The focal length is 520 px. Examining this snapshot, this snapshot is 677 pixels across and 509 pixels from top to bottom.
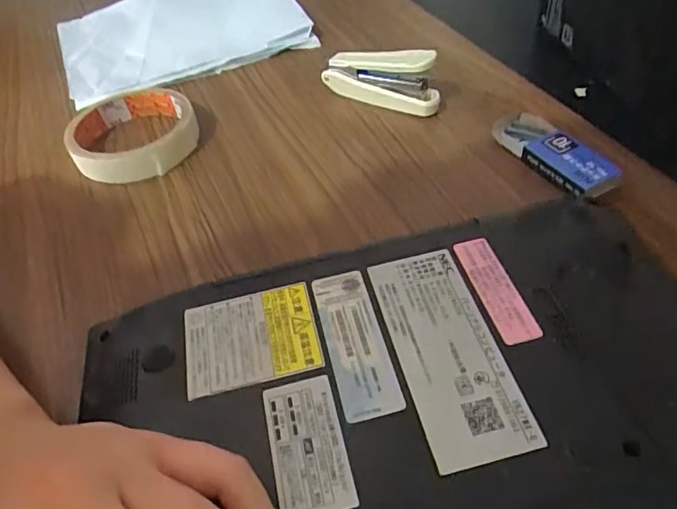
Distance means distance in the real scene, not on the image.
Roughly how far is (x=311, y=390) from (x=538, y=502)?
86 mm

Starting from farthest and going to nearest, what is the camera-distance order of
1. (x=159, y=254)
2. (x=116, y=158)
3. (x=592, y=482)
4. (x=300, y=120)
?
1. (x=300, y=120)
2. (x=116, y=158)
3. (x=159, y=254)
4. (x=592, y=482)

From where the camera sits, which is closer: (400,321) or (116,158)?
(400,321)

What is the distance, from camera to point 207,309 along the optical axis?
0.756 feet

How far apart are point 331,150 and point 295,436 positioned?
0.760ft

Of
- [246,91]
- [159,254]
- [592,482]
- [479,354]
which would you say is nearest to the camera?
[592,482]

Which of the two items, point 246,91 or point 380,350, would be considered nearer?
point 380,350

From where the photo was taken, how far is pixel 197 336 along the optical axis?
22.2 cm

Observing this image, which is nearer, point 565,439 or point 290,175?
point 565,439

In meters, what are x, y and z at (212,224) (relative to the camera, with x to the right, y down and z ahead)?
(-0.079, -0.019, 0.327)

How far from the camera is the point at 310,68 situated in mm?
443

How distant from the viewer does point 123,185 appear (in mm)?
357

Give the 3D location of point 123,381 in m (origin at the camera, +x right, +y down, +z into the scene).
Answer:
(-0.089, 0.052, 0.216)

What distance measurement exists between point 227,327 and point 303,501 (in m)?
0.081

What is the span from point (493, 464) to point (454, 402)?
0.082ft

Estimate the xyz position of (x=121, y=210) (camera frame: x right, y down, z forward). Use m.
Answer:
(-0.142, -0.029, 0.341)

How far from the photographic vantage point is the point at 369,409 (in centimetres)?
19.3

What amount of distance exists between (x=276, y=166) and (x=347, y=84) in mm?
89

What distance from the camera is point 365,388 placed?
0.655 feet

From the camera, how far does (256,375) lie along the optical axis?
207 mm

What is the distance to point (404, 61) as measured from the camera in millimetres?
357

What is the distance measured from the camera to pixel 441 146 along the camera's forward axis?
0.359 meters

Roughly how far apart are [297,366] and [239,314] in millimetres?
39
